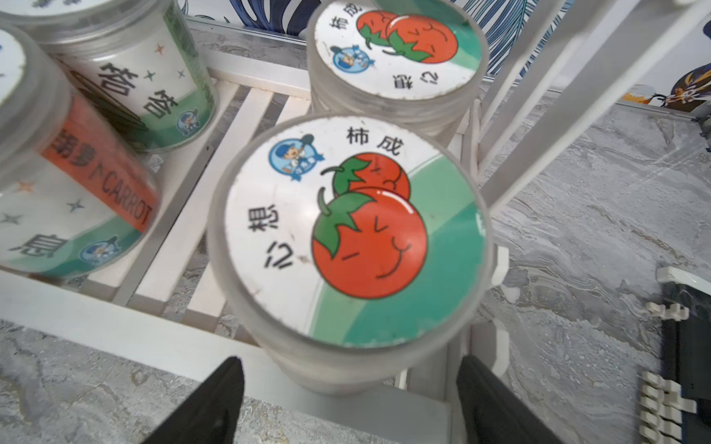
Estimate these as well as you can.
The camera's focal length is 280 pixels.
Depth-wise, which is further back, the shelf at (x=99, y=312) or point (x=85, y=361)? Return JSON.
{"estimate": "point (x=85, y=361)"}
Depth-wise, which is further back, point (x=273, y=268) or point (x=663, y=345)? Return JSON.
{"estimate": "point (x=663, y=345)"}
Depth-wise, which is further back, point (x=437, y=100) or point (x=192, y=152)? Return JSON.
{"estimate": "point (x=192, y=152)"}
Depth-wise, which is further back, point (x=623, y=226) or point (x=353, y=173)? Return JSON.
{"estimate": "point (x=623, y=226)"}
